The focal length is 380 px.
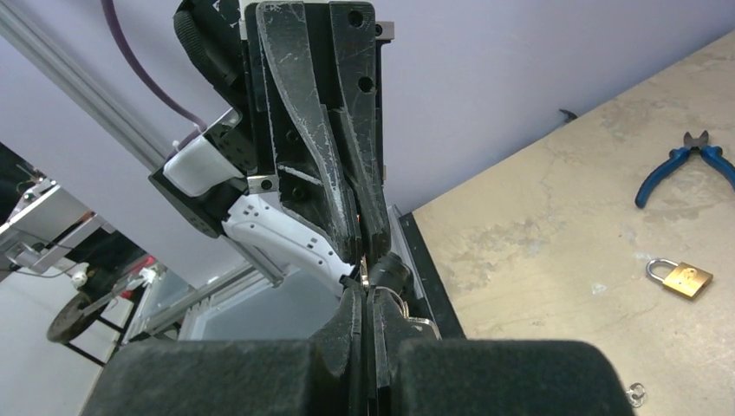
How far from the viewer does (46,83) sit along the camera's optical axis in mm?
678

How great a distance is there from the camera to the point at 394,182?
0.780 meters

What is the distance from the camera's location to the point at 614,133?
0.641 meters

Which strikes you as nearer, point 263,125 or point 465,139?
point 263,125

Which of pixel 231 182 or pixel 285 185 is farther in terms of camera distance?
pixel 231 182

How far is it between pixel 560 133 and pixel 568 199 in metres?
0.179

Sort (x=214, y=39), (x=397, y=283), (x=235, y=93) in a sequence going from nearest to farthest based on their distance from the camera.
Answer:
(x=214, y=39) < (x=235, y=93) < (x=397, y=283)

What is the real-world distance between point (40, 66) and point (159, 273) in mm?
918

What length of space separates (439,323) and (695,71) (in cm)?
62.1

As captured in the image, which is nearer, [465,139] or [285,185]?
[285,185]

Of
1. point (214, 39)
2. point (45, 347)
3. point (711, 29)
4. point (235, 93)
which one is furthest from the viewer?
point (45, 347)

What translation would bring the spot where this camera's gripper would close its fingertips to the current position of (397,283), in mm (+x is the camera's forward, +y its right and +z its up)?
(354, 32, -68)

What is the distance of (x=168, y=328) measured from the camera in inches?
43.01

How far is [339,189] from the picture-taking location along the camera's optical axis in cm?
14.6

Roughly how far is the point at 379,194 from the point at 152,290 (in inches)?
52.90

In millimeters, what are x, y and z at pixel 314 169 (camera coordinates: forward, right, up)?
(180, -29, 21)

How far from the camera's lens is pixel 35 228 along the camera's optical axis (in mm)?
892

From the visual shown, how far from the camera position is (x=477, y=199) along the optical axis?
0.701m

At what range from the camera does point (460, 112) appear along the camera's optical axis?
71.5 centimetres

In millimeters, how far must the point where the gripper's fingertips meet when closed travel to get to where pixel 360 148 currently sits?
54

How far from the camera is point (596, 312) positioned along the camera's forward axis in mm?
453

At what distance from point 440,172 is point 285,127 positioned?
0.624m

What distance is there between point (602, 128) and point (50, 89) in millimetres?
1005

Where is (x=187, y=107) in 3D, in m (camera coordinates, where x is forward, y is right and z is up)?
(0.618, -0.309, 0.175)

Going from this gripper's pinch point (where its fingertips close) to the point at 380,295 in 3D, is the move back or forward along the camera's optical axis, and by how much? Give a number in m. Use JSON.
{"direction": "back", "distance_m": 0.033}

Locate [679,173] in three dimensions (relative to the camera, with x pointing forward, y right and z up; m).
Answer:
(0.524, 0.430, 0.055)

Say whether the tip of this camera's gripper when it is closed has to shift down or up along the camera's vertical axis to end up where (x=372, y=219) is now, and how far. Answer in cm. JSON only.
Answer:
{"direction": "up", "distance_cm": 2.4}
